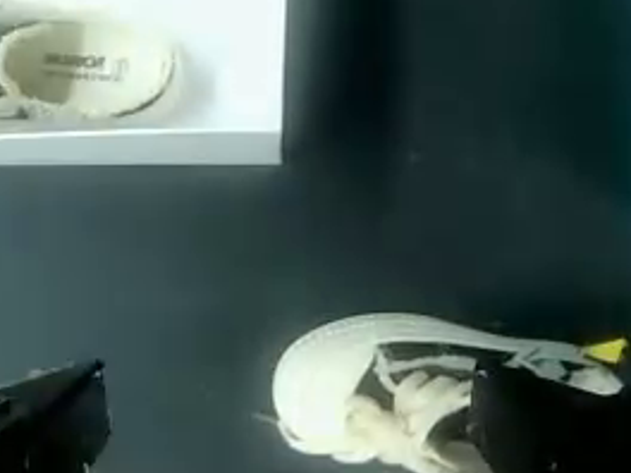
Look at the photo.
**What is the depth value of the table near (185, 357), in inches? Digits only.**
13.8

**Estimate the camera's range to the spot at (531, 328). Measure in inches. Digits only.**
14.6

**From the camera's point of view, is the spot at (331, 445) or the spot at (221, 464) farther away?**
spot at (221, 464)

